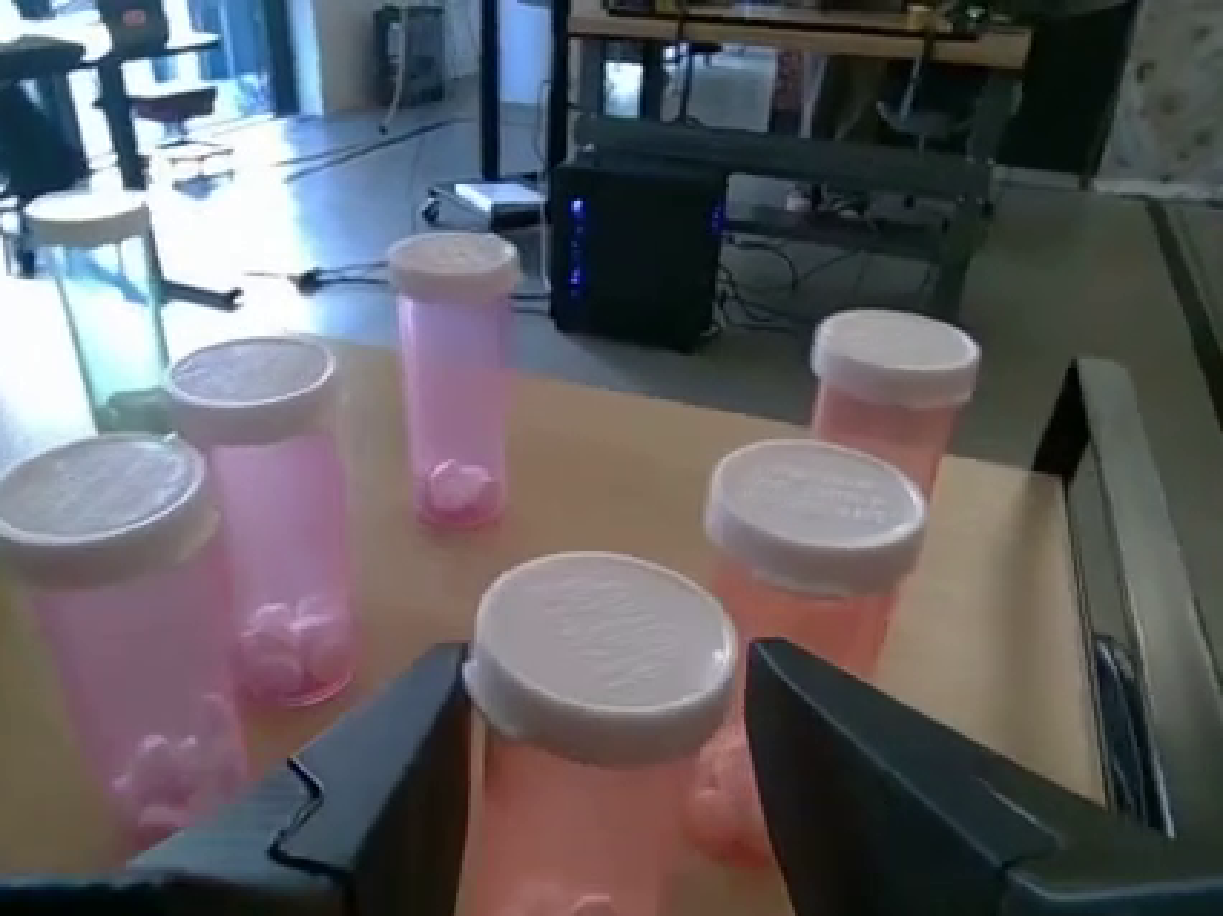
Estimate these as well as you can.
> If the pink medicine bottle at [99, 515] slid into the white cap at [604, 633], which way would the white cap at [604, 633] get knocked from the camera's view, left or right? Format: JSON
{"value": "right"}
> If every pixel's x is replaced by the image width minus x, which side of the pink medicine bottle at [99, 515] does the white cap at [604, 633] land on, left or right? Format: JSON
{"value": "left"}
